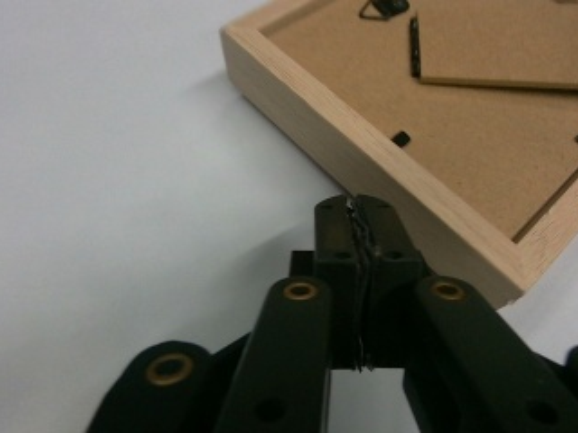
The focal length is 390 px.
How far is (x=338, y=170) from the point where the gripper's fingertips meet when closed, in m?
0.029

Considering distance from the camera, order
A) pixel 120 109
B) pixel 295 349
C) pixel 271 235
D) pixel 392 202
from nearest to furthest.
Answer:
pixel 295 349
pixel 392 202
pixel 271 235
pixel 120 109

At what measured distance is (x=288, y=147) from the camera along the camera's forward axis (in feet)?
0.479

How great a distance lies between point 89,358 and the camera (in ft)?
0.374

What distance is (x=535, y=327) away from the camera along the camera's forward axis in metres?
0.114

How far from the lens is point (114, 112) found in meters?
0.155

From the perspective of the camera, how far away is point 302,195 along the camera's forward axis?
13.7 centimetres

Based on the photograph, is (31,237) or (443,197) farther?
(31,237)

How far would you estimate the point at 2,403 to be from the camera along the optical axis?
0.359ft

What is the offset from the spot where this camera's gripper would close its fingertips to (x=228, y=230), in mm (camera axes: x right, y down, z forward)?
(-37, -3, 18)

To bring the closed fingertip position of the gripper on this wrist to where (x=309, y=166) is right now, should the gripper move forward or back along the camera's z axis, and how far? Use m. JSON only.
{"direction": "forward", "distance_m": 0.029}

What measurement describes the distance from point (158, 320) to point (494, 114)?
0.426 feet

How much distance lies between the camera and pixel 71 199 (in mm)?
137

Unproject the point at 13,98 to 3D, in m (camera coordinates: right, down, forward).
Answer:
(-0.107, -0.046, 0.159)

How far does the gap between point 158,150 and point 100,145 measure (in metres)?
0.021

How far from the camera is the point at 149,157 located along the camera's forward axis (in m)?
0.145

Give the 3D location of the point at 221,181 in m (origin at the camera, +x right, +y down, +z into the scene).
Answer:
(-0.024, -0.012, 0.140)

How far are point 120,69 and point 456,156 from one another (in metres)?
0.137

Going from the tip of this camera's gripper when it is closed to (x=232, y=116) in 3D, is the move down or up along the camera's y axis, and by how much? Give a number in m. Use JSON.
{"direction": "up", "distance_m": 0.046}

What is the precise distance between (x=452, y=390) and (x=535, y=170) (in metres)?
0.095

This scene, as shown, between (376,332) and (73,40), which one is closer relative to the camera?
(376,332)

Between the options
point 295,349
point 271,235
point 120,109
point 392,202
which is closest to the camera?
point 295,349

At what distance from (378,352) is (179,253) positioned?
0.245 ft

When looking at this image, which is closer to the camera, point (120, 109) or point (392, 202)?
point (392, 202)

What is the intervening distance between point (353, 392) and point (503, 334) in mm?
61

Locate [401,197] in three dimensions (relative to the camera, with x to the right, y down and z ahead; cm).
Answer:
(2.9, -0.5, 9.8)

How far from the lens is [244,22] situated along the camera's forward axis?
13.9 centimetres
